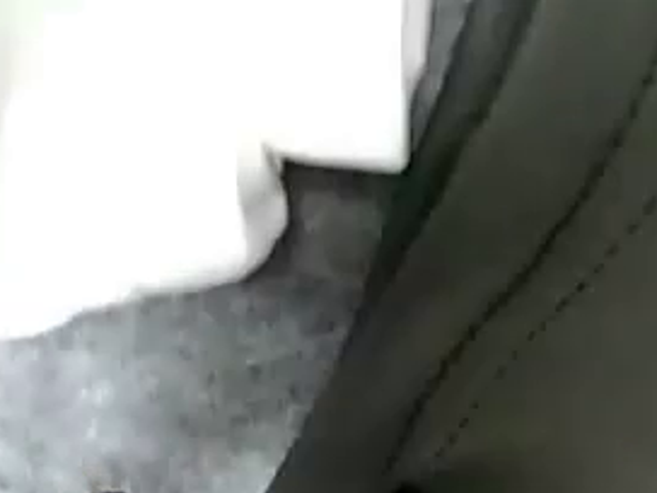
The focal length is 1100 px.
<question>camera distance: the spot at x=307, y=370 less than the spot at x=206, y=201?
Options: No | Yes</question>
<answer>No</answer>
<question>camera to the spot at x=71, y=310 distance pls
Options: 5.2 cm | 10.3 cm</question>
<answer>10.3 cm</answer>
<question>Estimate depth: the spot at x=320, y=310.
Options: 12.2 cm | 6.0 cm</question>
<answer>12.2 cm</answer>
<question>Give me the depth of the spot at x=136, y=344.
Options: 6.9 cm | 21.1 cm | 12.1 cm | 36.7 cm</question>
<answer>12.1 cm</answer>
